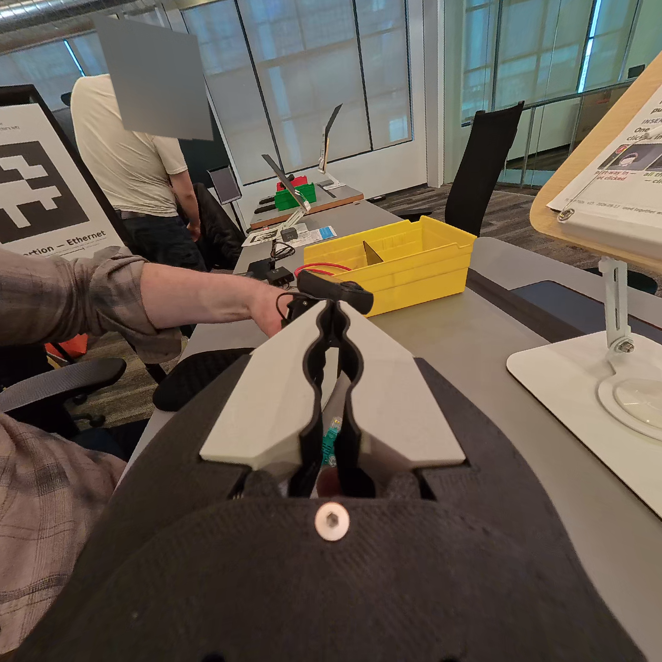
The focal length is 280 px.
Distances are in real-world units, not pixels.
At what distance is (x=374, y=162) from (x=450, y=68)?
154.3cm

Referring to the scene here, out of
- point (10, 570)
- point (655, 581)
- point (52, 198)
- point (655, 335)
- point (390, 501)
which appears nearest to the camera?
point (390, 501)

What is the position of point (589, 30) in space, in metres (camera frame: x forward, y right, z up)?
(4.122, 3.835, 4.464)

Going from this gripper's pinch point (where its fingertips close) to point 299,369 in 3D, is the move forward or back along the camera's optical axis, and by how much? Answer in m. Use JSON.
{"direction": "back", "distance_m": 0.063}

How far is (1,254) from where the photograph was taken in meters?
0.322

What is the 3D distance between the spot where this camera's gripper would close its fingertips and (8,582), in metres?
0.312

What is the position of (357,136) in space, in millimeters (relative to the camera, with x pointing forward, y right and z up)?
(4560, 433, 3201)

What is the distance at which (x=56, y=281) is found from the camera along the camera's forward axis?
345mm

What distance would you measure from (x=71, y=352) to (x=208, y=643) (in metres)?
3.092

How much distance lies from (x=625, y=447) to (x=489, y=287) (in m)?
0.325

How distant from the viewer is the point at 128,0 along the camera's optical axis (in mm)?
2985

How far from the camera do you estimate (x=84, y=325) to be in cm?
38.9

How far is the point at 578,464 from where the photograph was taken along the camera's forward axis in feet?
0.798

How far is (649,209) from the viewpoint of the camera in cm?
20.8

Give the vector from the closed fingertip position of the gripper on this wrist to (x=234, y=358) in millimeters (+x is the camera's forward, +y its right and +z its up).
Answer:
(317, -163, -62)

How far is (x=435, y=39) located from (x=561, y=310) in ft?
17.564

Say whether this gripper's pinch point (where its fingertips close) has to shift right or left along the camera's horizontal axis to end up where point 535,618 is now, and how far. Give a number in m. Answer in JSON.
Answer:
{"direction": "right", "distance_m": 0.029}

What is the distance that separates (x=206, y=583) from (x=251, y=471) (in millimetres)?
21

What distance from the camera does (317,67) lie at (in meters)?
4.044

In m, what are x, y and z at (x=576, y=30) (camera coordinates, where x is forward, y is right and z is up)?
(4.146, 3.662, 4.486)

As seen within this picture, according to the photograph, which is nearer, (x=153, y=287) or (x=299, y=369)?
(x=299, y=369)

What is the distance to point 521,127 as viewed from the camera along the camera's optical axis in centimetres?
408.3

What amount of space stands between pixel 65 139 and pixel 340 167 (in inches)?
189.30

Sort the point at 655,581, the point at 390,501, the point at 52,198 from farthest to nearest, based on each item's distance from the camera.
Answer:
the point at 52,198, the point at 655,581, the point at 390,501

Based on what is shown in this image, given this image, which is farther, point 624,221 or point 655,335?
point 655,335

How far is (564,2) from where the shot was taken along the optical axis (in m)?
3.968

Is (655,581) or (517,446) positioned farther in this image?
(517,446)
